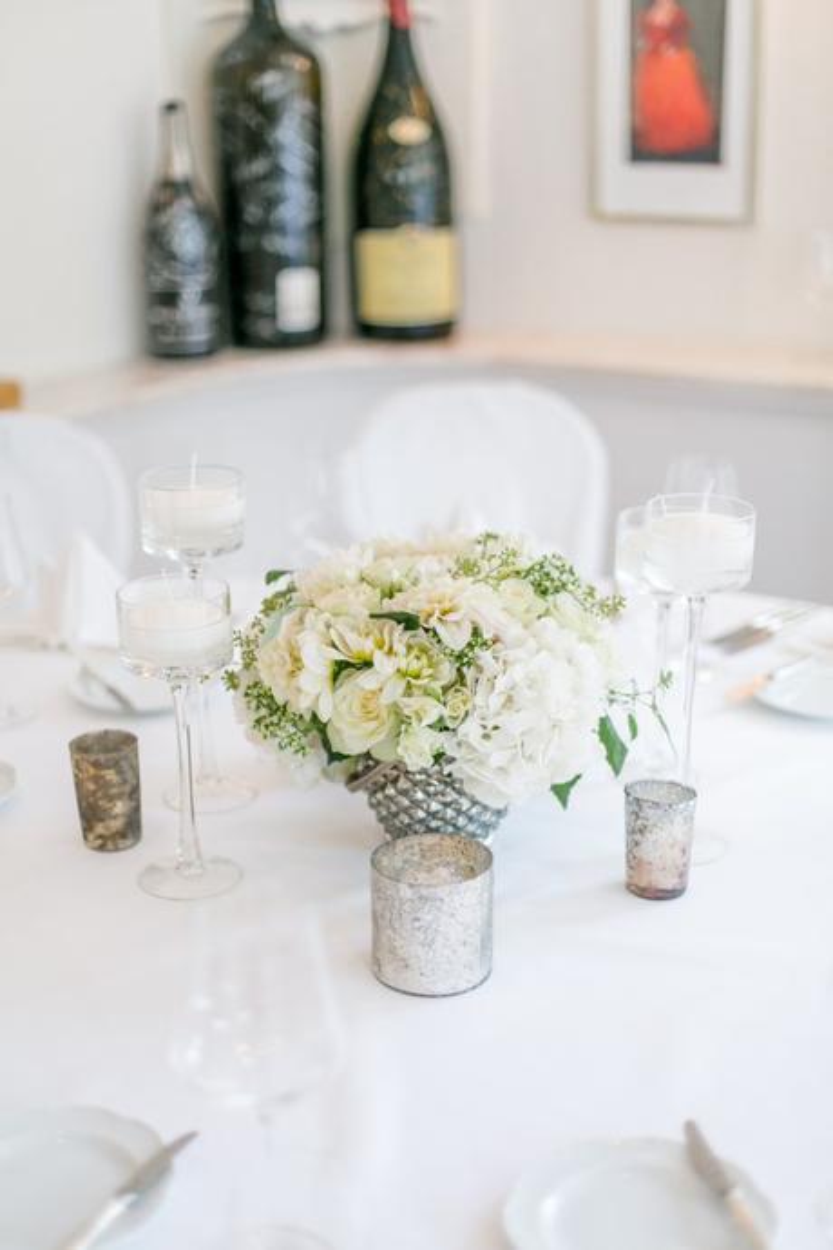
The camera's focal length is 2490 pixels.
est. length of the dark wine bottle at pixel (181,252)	0.34 m
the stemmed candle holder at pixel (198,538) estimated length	0.28 m
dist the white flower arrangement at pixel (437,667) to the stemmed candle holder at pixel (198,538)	0.32 m
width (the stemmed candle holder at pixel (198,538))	0.08 m
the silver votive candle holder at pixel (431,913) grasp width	0.08 m
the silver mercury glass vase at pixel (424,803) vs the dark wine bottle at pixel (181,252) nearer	The silver mercury glass vase
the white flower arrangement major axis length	0.28 m
